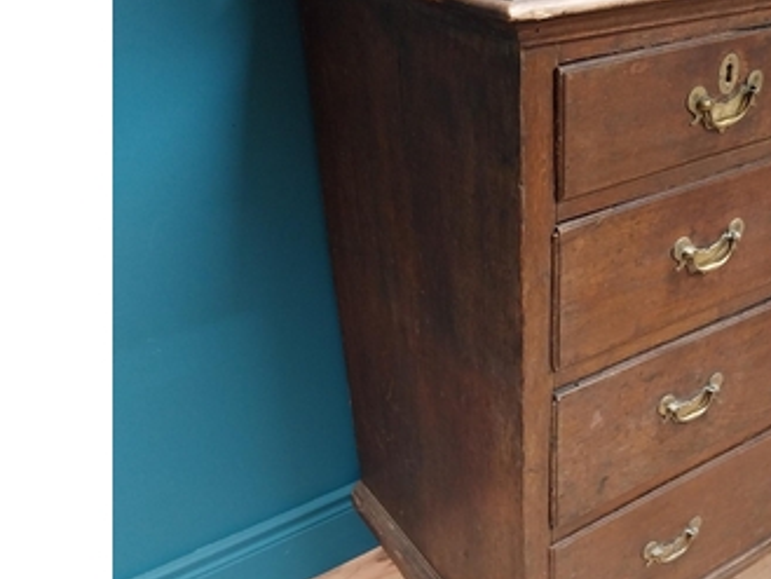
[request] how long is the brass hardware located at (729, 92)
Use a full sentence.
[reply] Based on the photo, the length of the brass hardware located at (729, 92) is estimated at 0.09 m.
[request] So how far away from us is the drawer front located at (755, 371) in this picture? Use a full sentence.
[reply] In this image, the depth of the drawer front located at (755, 371) is roughly 1.58 m.
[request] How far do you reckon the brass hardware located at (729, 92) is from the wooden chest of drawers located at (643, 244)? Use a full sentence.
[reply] distance from the brass hardware located at (729, 92) to the wooden chest of drawers located at (643, 244) is roughly 0.18 m
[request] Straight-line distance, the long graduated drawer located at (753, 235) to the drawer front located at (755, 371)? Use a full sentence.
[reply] The distance of the long graduated drawer located at (753, 235) from the drawer front located at (755, 371) is about 0.20 m.
